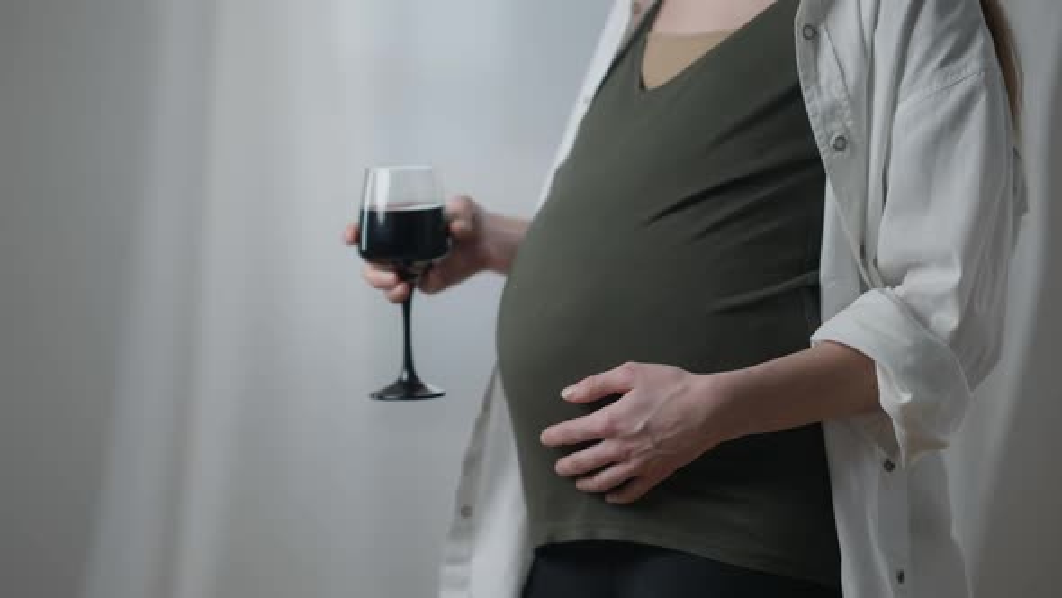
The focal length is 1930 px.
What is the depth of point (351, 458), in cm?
209.2
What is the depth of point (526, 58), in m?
2.050
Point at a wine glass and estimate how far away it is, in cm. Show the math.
Position in the image: (404, 247)
Edge pixels: (402, 166), (409, 398)
Apparent size = √((409 - 402)² + (398 - 166)²) = 232 px
True size ≈ 20.5 cm
Distance from the camera = focal length · true size / apparent size = 1930 · 20.5 / 232 = 170.5 cm
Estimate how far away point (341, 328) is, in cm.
207.8
